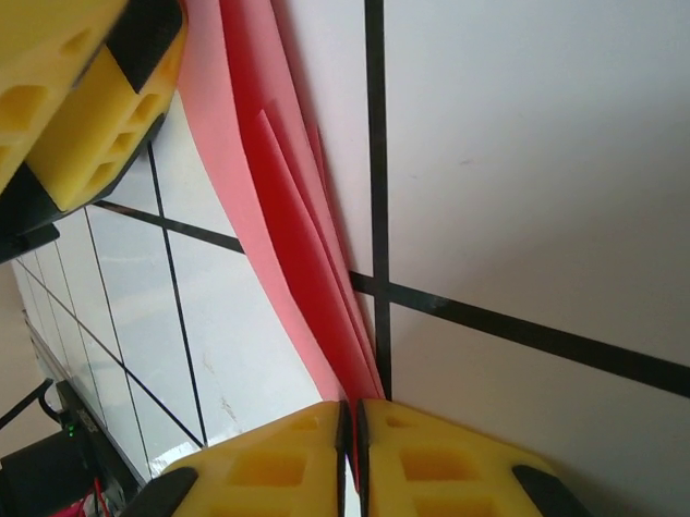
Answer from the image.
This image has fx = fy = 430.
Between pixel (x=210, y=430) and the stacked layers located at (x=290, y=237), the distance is 118 mm.
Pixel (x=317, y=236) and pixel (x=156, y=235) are 97 mm apart.
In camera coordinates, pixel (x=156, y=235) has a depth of 158 mm.
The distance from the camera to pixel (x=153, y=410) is 229 mm.
